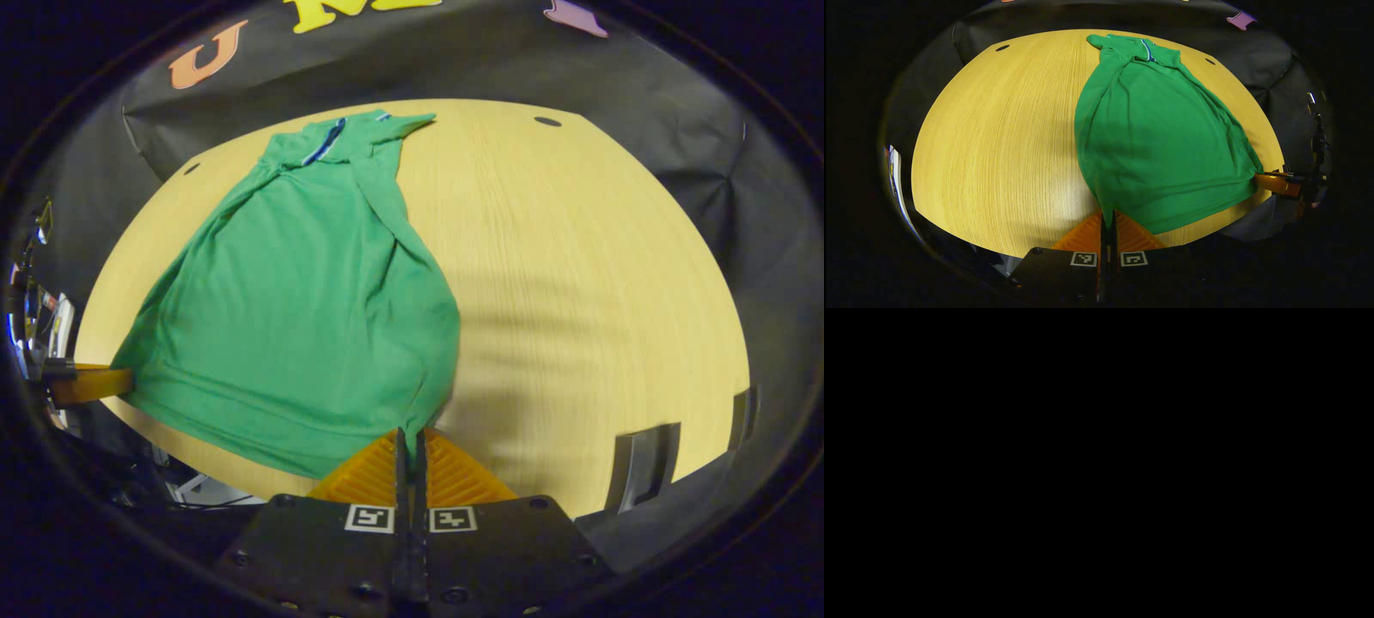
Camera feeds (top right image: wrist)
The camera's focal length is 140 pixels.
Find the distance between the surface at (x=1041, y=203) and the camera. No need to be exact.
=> Around 133 mm
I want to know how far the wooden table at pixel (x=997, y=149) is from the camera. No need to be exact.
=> Around 143 mm
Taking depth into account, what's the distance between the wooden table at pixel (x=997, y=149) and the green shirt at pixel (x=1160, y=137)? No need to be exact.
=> Around 211 mm
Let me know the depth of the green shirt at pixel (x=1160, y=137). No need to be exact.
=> Around 159 mm
